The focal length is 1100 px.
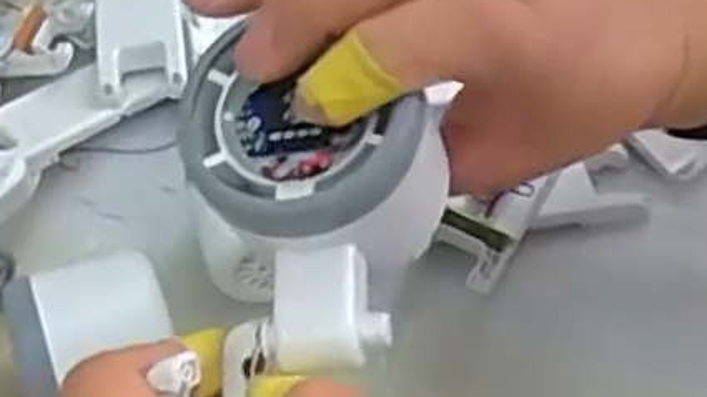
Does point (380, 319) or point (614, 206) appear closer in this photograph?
point (380, 319)

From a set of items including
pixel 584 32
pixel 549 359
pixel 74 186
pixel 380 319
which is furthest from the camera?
pixel 74 186

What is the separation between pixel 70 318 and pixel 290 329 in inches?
5.59

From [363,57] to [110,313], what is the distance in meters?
0.172

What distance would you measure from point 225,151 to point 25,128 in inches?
9.25

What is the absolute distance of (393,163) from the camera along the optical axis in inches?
9.87

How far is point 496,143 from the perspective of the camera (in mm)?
302

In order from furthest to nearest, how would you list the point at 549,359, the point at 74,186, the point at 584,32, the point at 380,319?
the point at 74,186
the point at 549,359
the point at 584,32
the point at 380,319

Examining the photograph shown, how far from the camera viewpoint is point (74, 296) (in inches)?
14.98

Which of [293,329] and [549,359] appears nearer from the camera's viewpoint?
[293,329]

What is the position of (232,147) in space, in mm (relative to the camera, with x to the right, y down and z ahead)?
(-29, -12, 259)

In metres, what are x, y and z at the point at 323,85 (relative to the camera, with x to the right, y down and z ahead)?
(-0.007, -0.025, 0.243)

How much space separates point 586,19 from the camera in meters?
0.287

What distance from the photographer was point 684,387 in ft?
1.417

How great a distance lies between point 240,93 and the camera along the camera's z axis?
26.3 cm

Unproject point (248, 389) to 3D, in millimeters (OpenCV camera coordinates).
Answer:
(-24, 45, 257)

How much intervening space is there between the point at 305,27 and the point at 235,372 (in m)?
0.084

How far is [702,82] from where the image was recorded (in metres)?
0.334

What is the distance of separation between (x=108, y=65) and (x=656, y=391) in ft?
0.862

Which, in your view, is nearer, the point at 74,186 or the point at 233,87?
the point at 233,87

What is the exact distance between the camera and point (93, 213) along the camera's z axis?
1.537 ft

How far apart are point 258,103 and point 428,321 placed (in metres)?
0.193

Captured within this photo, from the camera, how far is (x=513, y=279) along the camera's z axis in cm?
44.7
